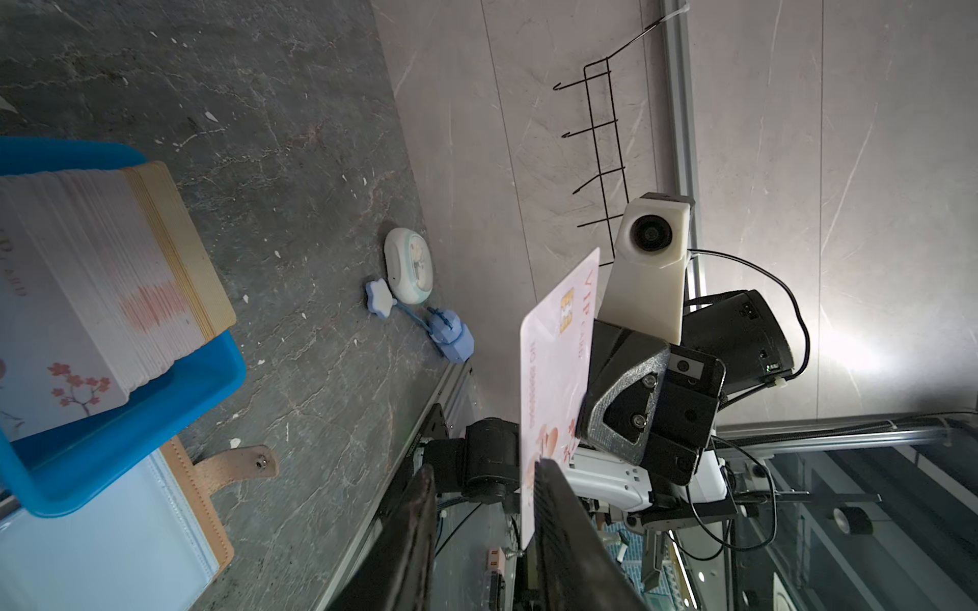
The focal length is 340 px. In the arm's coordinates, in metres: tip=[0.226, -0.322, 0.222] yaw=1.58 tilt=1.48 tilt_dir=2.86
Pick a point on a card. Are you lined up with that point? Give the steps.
Card: pixel (556, 370)
Spot straight below the gripper: (8, 543)
Error right in the picture: about -0.007 m (measured parallel to the ground, though from here the point appears right of the landing spot)
Error up in the picture: about 0.026 m
Picture right, in the arm's axes = (cos(yaw), sin(yaw)) = (cos(1.58), sin(1.58)) = (-0.009, 1.000)
Picture up, in the arm's axes = (-sin(yaw), cos(yaw)) = (-1.000, -0.009)
Move = error right * picture right + error up * picture up = -0.007 * (-0.009, 1.000) + 0.026 * (-1.000, -0.009) = (-0.026, -0.007) m
Target = tip + move = (0.226, -0.322) + (-0.026, -0.007) = (0.200, -0.329) m
Length of the move = sqrt((-0.026)^2 + (-0.007)^2) = 0.027 m
Lined up (within 0.02 m)? 0.027 >= 0.02, so no
